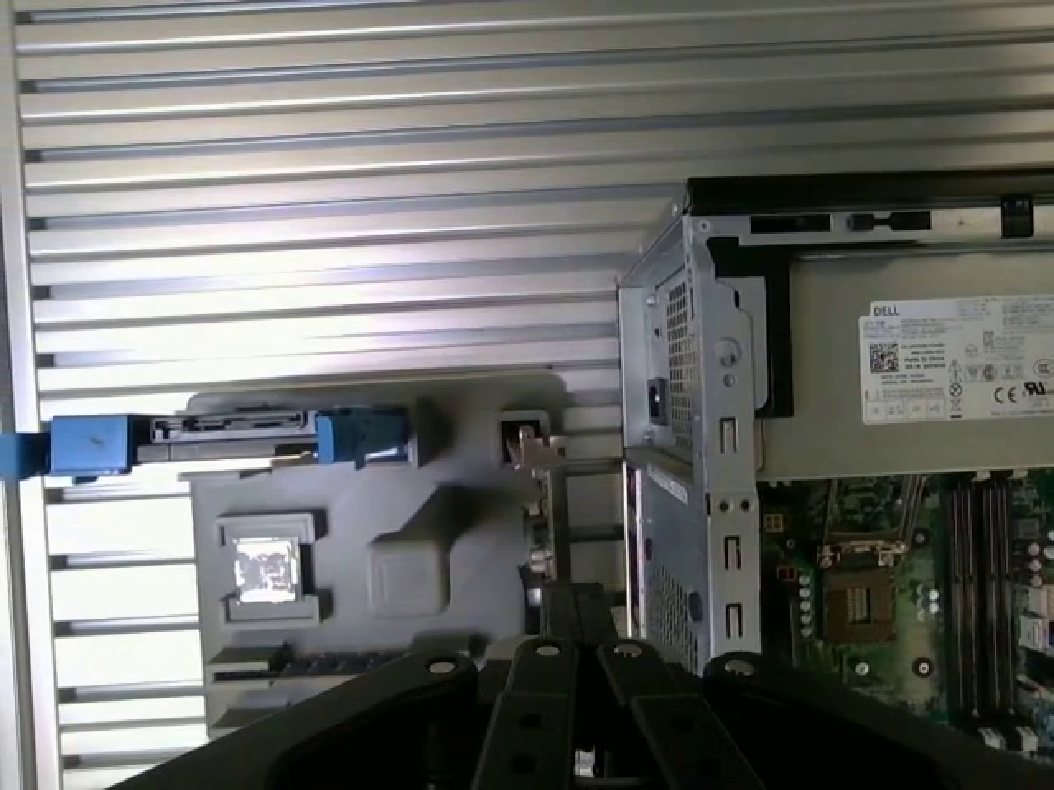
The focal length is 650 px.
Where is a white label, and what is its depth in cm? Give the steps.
Position in the image: (942, 361)
Opposite edges: (955, 300), (960, 418)
Apparent size = √((960 − 955)² + (418 − 300)²) = 118 px
Actual size ≈ 4.1 cm
Depth = focal length × actual size ÷ apparent size = 650 × 4.1 ÷ 118 = 22.6 cm
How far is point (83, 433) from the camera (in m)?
0.221
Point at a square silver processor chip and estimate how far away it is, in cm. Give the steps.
Position in the image: (265, 560)
Opposite edges: (234, 571), (300, 571)
Apparent size = 300 − 234 = 66 px
Actual size ≈ 3.7 cm
Depth = focal length × actual size ÷ apparent size = 650 × 3.7 ÷ 66 = 36.4 cm
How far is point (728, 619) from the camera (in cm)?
20.9
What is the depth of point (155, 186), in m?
0.376
